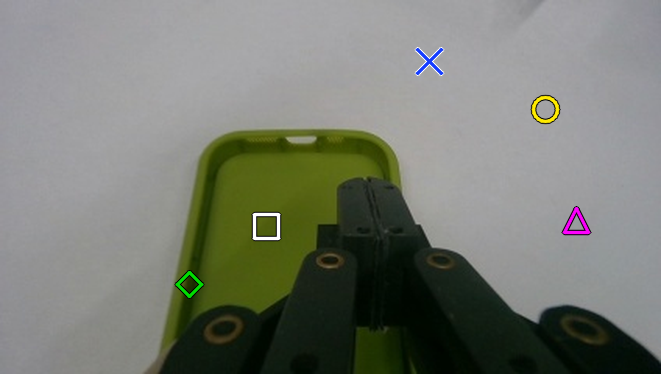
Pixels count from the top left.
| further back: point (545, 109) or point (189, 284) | point (545, 109) |
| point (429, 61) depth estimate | 0.175 m |
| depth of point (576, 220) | 0.132 m |
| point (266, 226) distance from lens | 0.122 m |
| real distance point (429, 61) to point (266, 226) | 0.121 m |
